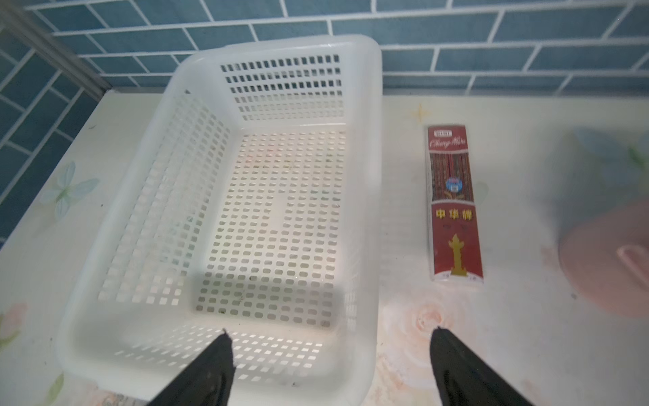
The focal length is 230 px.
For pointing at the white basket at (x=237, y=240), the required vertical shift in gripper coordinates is down.
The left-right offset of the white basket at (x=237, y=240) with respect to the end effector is 12.3 cm left.
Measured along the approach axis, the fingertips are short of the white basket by 19.5 cm.
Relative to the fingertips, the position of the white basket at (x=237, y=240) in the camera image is higher.
